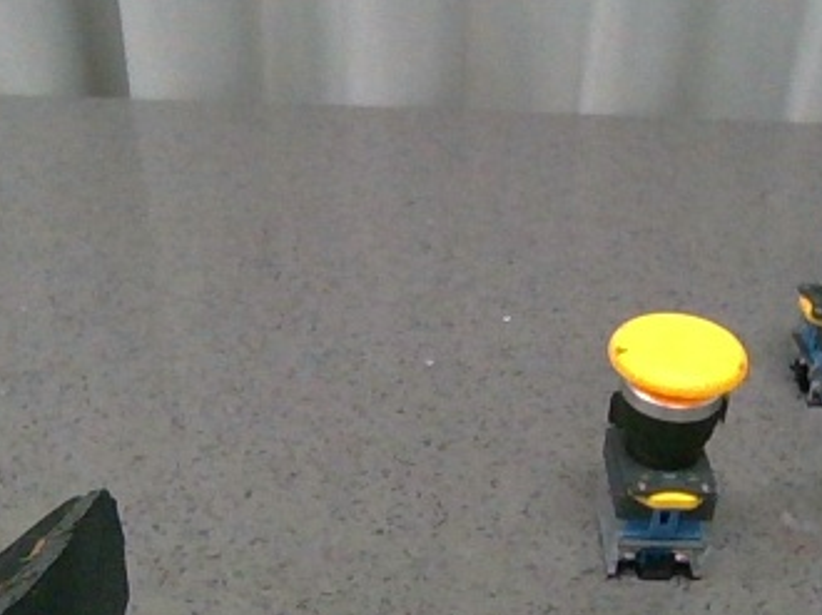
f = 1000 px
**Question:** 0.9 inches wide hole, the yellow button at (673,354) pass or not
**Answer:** No

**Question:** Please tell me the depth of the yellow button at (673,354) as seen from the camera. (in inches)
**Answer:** Around 10.9 inches

